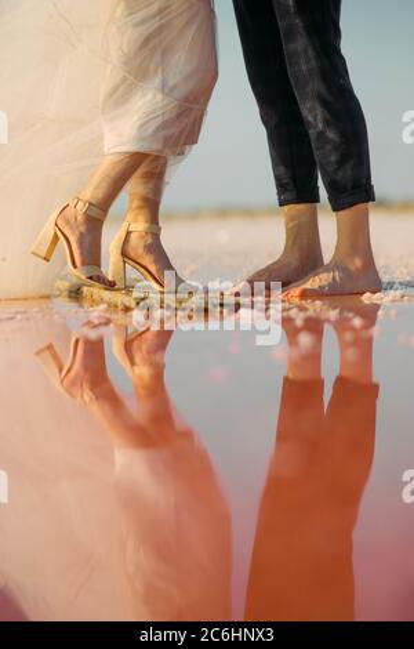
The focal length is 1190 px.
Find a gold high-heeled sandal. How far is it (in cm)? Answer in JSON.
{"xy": [58, 236], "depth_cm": 268.9}
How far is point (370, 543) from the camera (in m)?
1.398
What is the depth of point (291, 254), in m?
2.890
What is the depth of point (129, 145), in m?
2.561
